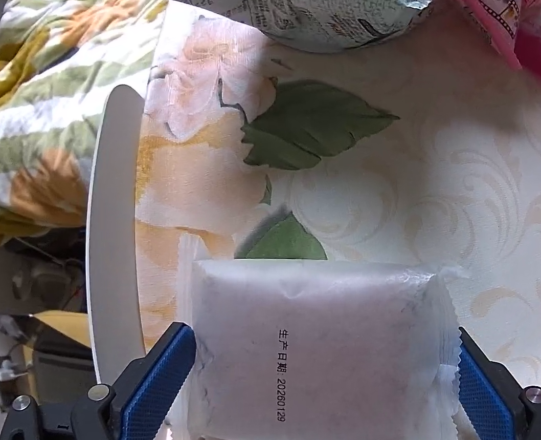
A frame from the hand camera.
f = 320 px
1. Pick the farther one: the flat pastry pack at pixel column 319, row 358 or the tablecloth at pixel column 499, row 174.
It's the tablecloth.
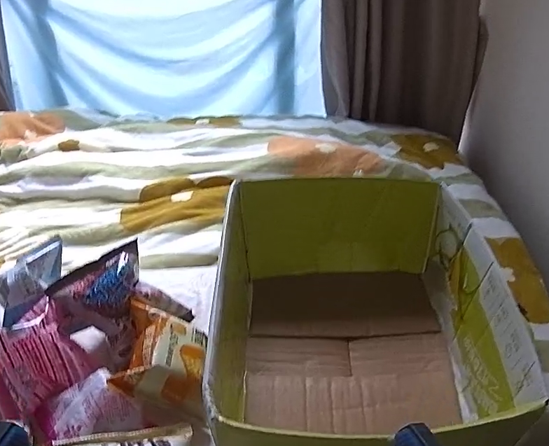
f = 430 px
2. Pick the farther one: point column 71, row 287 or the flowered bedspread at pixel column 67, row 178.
It's the flowered bedspread at pixel column 67, row 178.
